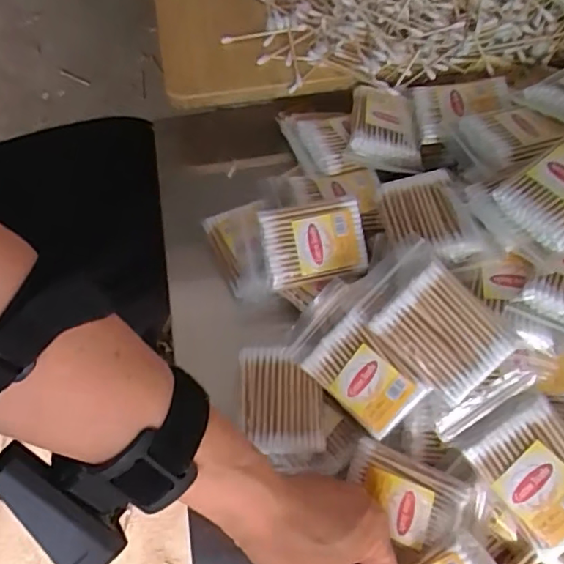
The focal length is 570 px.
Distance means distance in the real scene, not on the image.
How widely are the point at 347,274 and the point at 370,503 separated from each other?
155 millimetres

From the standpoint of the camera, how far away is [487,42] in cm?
45.8

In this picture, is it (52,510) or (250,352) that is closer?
(52,510)

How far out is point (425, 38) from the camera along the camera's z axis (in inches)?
17.93

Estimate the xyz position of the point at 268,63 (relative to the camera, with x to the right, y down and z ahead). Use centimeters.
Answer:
(-1.1, -18.1, 47.1)

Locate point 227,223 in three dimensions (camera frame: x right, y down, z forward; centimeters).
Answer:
(-4.3, -4.7, 45.1)

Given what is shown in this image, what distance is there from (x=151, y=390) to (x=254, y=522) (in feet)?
0.286

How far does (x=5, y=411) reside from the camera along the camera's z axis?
0.743 feet

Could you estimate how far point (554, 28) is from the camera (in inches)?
18.47

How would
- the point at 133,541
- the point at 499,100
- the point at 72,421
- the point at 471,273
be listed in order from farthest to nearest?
the point at 133,541 > the point at 499,100 > the point at 471,273 > the point at 72,421

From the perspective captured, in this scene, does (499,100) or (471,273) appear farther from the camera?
(499,100)

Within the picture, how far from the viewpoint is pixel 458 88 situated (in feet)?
1.487

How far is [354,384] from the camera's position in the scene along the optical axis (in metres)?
0.365

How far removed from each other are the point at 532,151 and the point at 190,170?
0.301 meters

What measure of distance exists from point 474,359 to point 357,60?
26.5 centimetres

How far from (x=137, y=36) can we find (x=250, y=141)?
72.4 centimetres

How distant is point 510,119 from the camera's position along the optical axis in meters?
0.408

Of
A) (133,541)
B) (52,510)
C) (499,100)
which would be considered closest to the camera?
(52,510)

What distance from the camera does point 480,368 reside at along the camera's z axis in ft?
1.095

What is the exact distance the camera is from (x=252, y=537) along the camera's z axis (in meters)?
0.282

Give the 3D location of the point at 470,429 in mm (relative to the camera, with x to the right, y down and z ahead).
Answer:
(113, 88, 341)

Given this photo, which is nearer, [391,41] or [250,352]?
[250,352]

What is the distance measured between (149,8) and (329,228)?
860 mm
